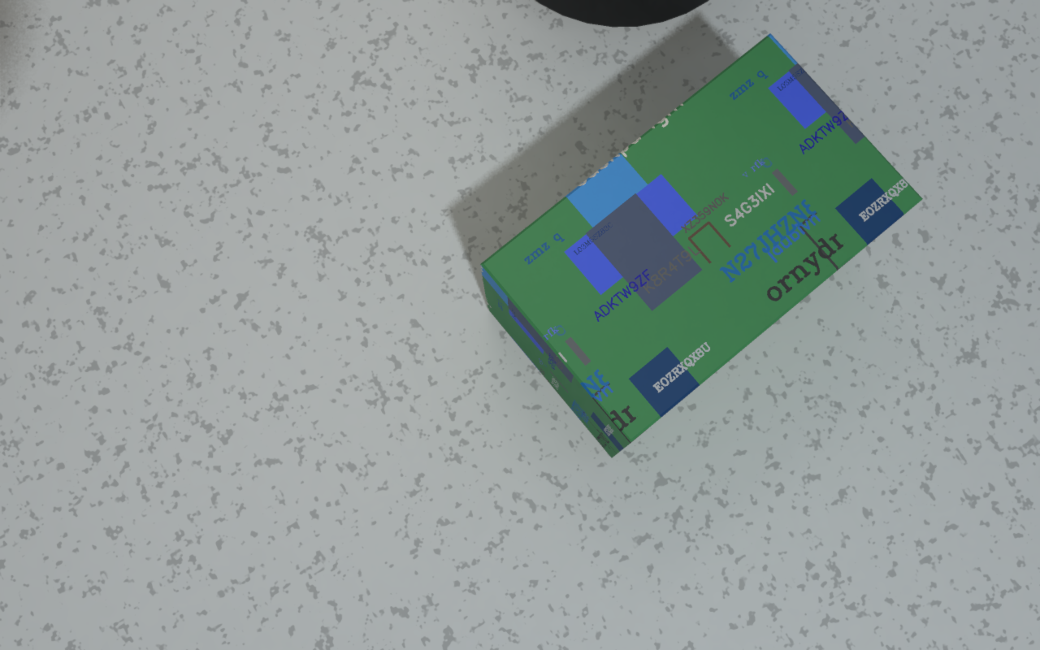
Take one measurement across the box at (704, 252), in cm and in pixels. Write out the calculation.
True size ≈ 7.0 cm
Edges: (621, 153), (767, 328)
Size in the image = √((767 − 621)² + (328 − 153)²) = 228 px
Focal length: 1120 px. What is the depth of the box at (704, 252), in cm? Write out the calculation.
Depth = focal length × true size / size in the image = 1120 × 7.0 / 228 = 34.4 cm
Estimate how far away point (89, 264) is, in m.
0.414
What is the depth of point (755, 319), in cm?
33.5
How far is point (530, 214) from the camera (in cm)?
41.6
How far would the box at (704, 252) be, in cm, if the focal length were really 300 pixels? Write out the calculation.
Depth = focal length × true size / size in the image = 300 × 7.0 / 228 = 9.2 cm
